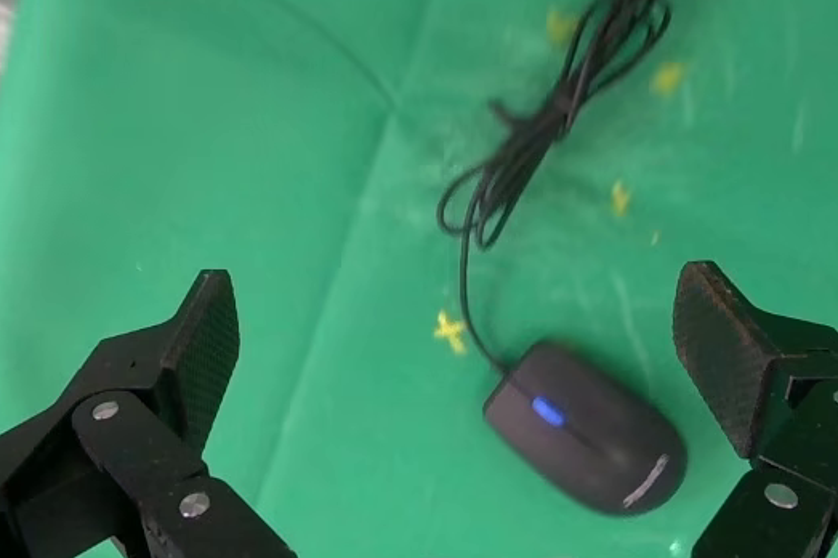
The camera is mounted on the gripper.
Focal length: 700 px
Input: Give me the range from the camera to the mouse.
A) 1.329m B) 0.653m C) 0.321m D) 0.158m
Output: C
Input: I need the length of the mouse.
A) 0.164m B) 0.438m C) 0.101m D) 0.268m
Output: C
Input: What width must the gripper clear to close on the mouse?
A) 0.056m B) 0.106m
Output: A
